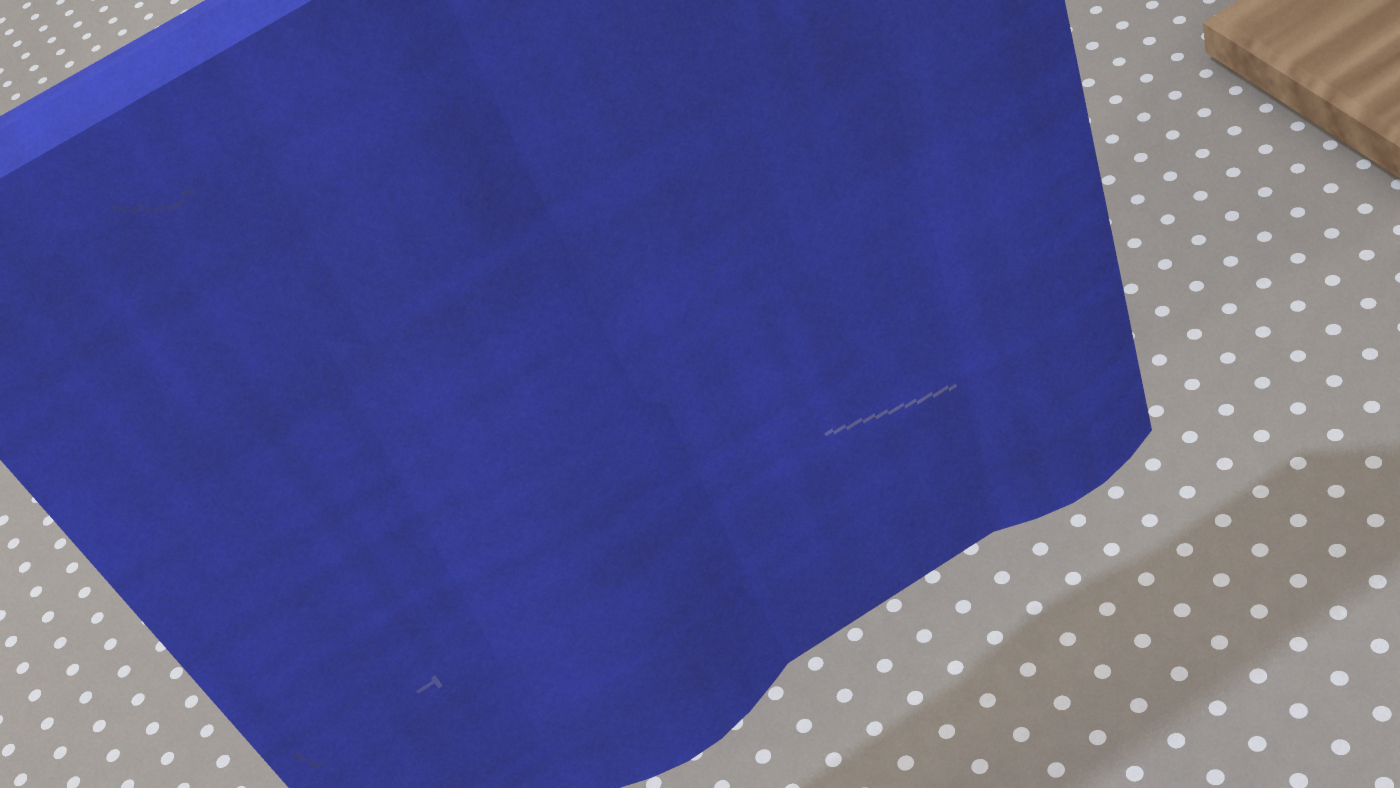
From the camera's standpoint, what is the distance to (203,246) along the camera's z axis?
0.192 meters

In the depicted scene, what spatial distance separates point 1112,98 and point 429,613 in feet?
0.703

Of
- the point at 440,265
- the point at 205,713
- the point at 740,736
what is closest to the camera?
the point at 440,265

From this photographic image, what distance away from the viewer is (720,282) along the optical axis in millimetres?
228

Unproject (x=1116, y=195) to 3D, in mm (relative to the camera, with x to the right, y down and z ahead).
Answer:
(84, -40, 368)

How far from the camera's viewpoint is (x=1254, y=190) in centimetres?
35.8

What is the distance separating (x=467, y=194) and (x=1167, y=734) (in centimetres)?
15.2

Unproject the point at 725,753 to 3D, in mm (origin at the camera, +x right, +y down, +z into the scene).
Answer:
(4, 61, 308)

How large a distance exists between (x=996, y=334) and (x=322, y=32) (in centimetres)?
11.0

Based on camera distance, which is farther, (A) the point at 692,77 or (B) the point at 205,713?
(B) the point at 205,713

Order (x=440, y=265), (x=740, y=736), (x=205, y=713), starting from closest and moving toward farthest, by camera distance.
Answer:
1. (x=440, y=265)
2. (x=740, y=736)
3. (x=205, y=713)

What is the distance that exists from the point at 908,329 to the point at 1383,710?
0.101 m

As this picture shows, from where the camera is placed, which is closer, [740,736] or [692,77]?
[692,77]

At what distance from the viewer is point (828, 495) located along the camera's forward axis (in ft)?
0.850

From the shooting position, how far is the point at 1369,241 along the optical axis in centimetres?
34.2

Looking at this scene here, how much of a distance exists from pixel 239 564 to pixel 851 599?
97 mm

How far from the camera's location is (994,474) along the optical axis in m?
0.273

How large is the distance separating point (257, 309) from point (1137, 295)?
20.0cm

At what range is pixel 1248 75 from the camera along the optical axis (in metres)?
0.375

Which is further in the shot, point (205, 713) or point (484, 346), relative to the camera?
point (205, 713)

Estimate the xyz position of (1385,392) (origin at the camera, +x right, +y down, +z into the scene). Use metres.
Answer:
(0.120, 0.000, 0.319)

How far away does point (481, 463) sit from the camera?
0.224 metres

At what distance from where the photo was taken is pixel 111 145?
0.594ft
